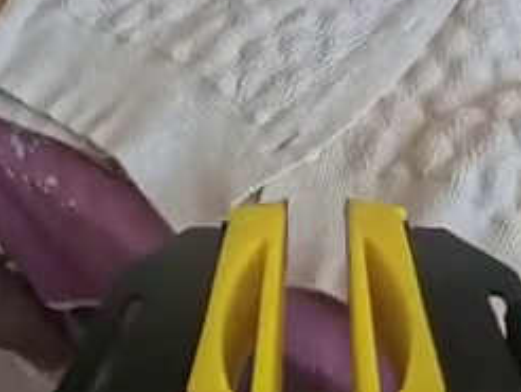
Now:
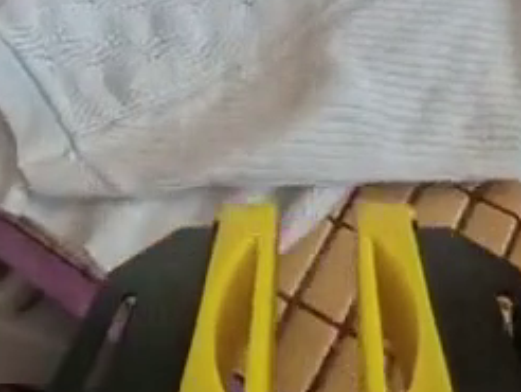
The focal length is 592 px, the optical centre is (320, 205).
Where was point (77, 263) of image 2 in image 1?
hidden
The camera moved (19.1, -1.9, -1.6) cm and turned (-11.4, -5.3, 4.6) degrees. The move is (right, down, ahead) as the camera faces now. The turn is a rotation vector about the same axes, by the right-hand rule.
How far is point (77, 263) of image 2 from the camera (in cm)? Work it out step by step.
Match in image 1: hidden, so can't triangulate
Depth ≈ 26.2 cm
